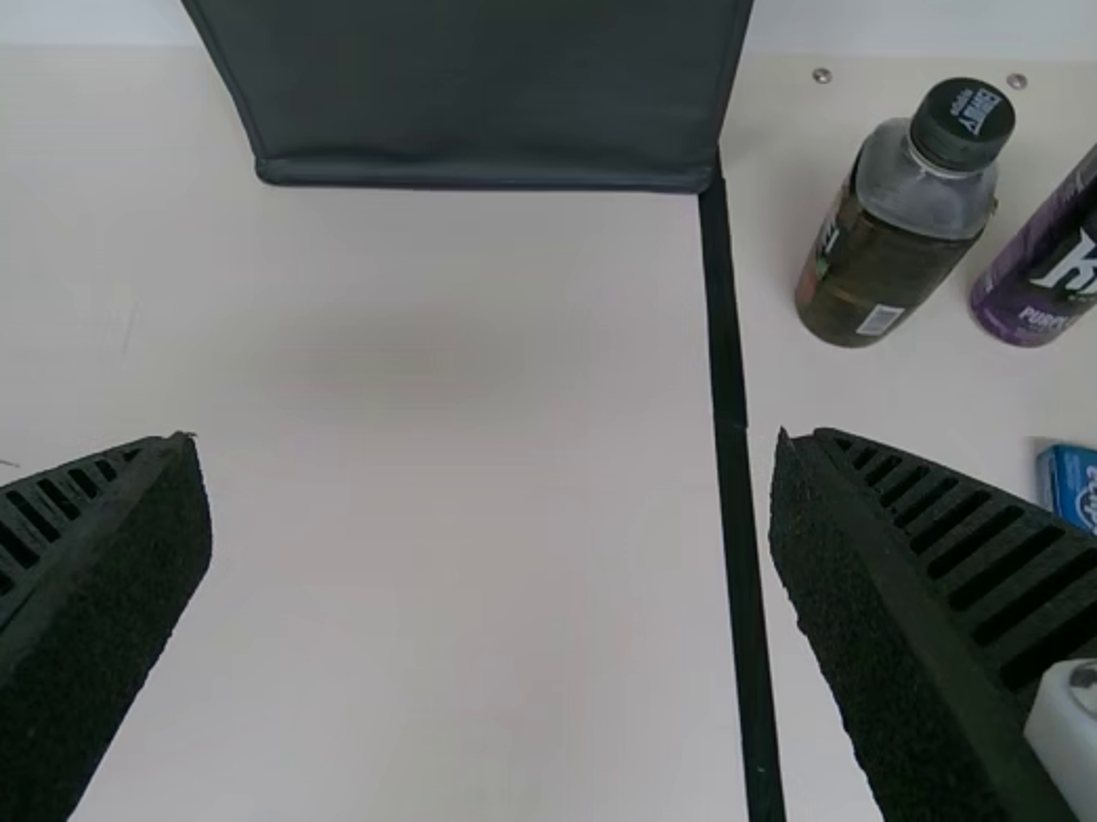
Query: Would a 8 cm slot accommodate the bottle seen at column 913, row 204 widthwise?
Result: yes
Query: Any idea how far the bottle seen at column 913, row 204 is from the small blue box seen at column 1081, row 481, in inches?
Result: 7.4 in
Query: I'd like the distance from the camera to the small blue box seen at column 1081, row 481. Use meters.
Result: 0.439 m
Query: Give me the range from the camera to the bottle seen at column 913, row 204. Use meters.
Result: 0.382 m
